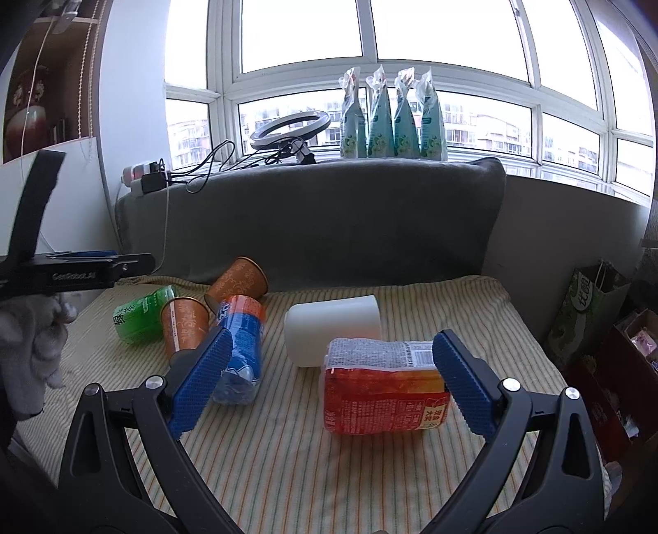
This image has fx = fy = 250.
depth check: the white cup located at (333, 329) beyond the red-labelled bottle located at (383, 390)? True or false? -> True
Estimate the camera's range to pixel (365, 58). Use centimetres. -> About 90 cm
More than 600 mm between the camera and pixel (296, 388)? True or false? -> False
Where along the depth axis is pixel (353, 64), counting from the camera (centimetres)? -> About 92 cm
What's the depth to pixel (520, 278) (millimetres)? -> About 438 mm
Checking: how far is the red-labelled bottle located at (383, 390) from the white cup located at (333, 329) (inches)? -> About 4 in
